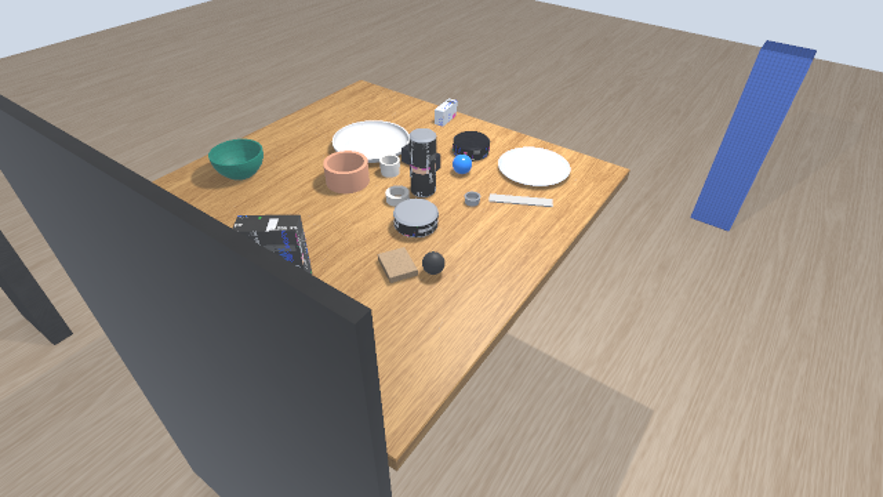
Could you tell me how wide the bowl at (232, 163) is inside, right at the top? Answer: 102 mm
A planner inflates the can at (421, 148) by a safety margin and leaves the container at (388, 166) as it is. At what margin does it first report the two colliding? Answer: 54 mm
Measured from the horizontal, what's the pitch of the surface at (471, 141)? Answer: 2 degrees
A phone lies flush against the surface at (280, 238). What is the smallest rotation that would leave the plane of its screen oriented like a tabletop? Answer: 88 degrees
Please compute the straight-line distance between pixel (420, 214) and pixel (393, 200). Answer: 93 mm
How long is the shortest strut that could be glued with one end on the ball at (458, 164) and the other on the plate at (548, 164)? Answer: 60 mm
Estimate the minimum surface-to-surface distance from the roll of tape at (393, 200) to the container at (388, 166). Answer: 58 mm
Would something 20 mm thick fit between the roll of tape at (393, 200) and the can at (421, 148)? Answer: No
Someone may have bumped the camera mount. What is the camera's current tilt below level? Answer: 41 degrees
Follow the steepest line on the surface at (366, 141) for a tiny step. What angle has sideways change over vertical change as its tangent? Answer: 90 degrees
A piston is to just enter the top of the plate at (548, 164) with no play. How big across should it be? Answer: 153 mm
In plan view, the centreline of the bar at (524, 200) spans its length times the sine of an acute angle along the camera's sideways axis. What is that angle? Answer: 83 degrees
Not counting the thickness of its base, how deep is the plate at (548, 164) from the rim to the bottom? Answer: 8 mm
